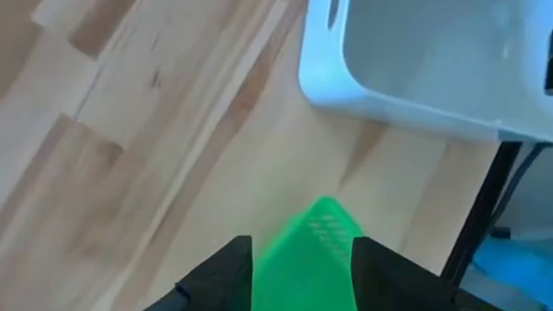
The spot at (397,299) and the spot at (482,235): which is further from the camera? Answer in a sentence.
Between the spot at (397,299) and the spot at (482,235), the object deeper in the scene is the spot at (482,235).
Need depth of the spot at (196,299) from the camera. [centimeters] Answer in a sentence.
Seen from the camera, the spot at (196,299) lies at a depth of 6.7 cm.
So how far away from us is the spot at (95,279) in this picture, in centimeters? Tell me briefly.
The camera depth at the spot at (95,279) is 26.1 cm.
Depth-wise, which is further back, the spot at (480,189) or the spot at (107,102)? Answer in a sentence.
Of the spot at (480,189) and the spot at (107,102), the one farther from the camera is the spot at (480,189).
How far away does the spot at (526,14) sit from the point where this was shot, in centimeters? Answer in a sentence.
Relative to the camera, the spot at (526,14) sits at a depth of 34.8 cm.
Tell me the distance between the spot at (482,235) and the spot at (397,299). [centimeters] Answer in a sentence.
The direct distance between the spot at (482,235) and the spot at (397,299) works out to 33.1 cm.
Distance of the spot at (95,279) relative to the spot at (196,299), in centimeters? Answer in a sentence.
The Euclidean distance from the spot at (196,299) to the spot at (95,279) measures 23.0 cm.
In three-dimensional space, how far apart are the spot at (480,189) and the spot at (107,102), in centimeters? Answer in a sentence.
Measured in 3D, the distance from the spot at (480,189) to the spot at (107,102) is 31.9 cm.
